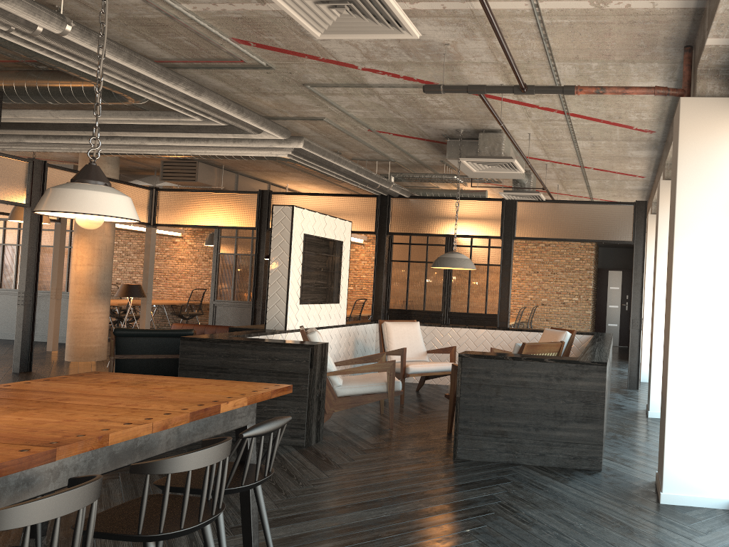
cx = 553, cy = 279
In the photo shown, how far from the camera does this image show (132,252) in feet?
48.8

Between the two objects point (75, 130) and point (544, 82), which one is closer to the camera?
point (544, 82)

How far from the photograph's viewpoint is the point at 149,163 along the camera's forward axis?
9451mm

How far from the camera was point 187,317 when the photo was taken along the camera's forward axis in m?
14.6

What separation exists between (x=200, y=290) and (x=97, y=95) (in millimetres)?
13899

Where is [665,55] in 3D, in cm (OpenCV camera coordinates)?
(82, -163, 431)

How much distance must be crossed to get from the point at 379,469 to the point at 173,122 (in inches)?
148

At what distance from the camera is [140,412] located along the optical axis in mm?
2314

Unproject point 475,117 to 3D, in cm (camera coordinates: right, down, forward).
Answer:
(-80, -166, 607)

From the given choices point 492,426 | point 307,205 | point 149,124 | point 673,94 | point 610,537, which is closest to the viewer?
point 610,537

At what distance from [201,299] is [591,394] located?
41.8 feet

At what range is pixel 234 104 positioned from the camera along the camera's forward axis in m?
4.92

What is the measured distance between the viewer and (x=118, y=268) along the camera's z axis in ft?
48.9

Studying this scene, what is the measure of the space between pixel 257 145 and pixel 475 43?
10.2 ft

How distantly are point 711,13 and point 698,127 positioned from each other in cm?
75

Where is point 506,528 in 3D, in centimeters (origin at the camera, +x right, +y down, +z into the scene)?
(-25, 140, 332)

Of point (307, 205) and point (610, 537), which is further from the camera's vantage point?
point (307, 205)

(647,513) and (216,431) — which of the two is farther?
(647,513)

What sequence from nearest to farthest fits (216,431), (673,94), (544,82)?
(216,431) < (673,94) < (544,82)

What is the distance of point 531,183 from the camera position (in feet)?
28.0

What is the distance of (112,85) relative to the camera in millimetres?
4554

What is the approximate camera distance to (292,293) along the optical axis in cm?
616

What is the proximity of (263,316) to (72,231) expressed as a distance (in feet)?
15.7
